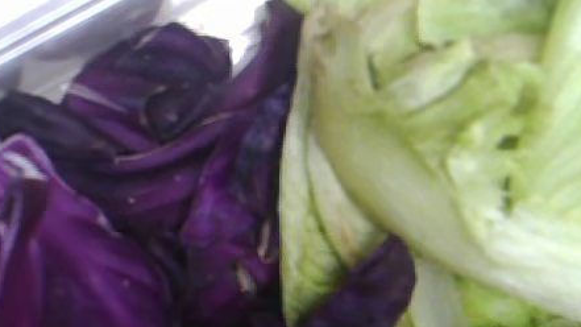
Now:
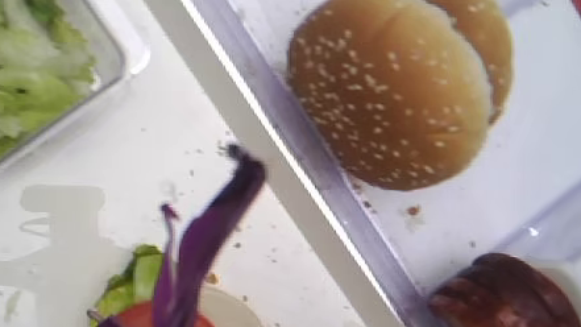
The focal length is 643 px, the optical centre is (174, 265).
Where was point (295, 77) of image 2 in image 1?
out of view
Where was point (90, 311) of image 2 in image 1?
out of view
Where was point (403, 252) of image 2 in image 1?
out of view
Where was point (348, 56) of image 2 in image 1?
out of view
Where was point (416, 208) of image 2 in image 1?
out of view
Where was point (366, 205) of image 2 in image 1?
out of view
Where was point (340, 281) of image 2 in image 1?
out of view
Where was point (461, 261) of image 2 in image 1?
out of view
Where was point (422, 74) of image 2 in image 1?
out of view
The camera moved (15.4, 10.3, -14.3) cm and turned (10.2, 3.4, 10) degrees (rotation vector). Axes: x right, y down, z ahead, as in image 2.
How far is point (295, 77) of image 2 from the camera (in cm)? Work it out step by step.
In image 1: out of view, so can't triangulate
Depth ≈ 27.6 cm
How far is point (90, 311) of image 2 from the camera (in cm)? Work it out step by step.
In image 1: out of view, so can't triangulate
Depth ≈ 30.8 cm
